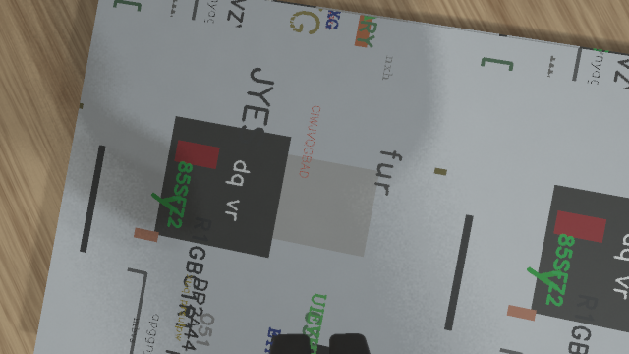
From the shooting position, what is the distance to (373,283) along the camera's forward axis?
0.512 feet

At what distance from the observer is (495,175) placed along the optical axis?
153mm

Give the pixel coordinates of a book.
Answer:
(339,187)

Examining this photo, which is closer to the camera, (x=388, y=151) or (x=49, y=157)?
(x=388, y=151)

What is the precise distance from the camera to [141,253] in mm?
164

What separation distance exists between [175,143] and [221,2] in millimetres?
51

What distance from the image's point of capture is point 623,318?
0.487ft

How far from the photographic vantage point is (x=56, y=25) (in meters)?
0.18

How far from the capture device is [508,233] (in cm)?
15.2

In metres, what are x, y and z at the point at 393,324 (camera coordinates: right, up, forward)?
(0.026, -0.049, 0.155)

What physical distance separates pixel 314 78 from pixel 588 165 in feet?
0.31

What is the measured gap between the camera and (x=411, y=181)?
0.510 ft

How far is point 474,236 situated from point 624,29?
0.295 ft

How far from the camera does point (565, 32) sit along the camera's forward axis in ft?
0.54

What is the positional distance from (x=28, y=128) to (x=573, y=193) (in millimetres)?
199

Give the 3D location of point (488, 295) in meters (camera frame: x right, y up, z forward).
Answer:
(0.057, -0.039, 0.153)
